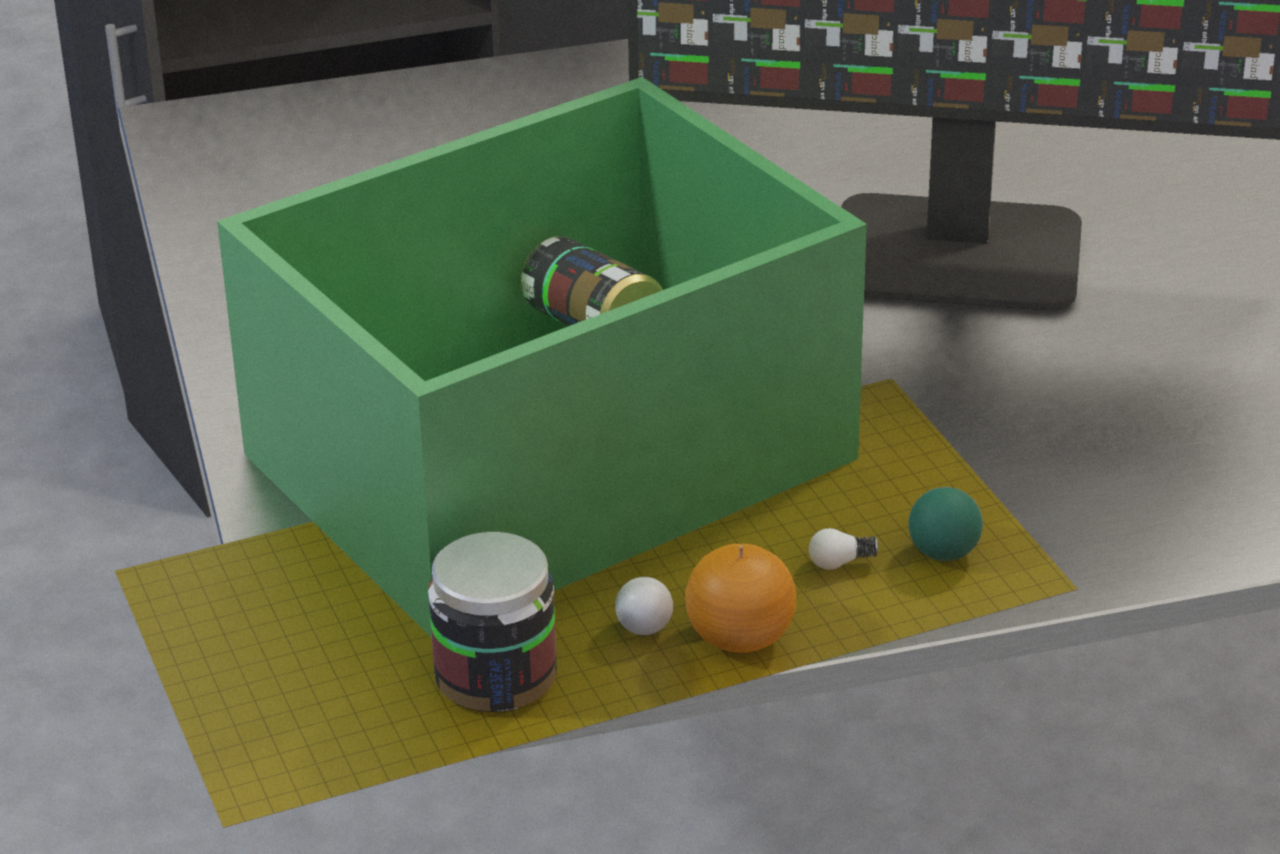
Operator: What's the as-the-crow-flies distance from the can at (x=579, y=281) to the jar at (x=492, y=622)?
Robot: Approximately 0.40 metres
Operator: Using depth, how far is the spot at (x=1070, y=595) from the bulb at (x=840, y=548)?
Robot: Approximately 0.18 metres
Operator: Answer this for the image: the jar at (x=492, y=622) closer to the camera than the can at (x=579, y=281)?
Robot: Yes
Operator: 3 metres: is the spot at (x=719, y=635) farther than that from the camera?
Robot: No
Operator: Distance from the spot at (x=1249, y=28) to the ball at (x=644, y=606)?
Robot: Approximately 0.75 metres
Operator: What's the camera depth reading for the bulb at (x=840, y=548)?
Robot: Approximately 2.14 metres
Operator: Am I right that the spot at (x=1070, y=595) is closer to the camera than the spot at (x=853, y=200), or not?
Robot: Yes
